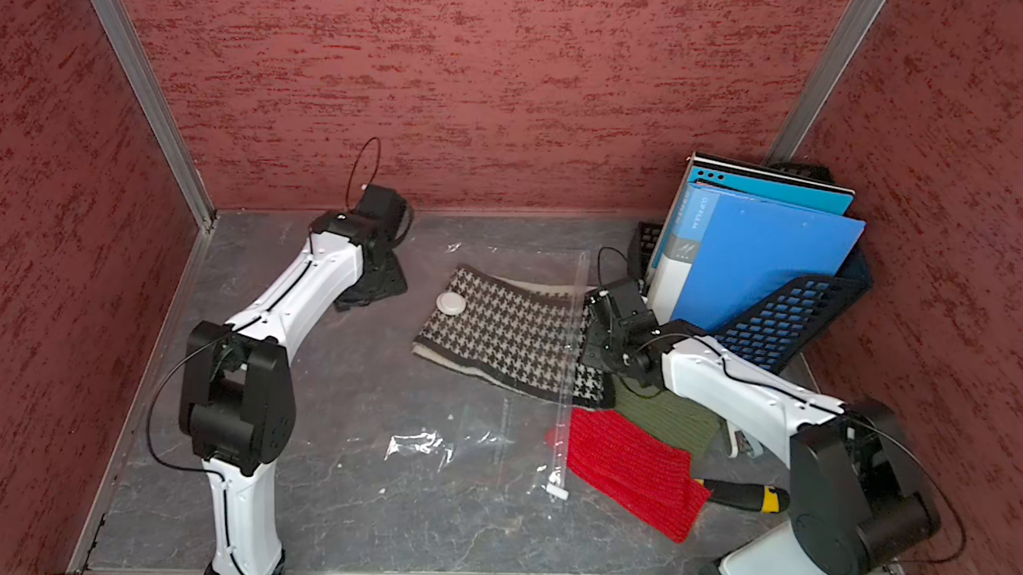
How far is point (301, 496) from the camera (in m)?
0.86
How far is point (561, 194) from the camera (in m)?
1.22
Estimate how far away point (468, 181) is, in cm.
118.6
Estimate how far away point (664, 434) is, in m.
0.91
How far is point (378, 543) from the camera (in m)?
0.81
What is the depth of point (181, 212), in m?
1.19
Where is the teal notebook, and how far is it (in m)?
(732, 173), 0.878 m
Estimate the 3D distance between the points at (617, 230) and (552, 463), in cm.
56.0
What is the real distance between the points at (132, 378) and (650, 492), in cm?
88.7
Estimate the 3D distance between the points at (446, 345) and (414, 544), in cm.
32.5
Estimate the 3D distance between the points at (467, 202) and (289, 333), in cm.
75.7
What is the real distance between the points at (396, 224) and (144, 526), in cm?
57.9
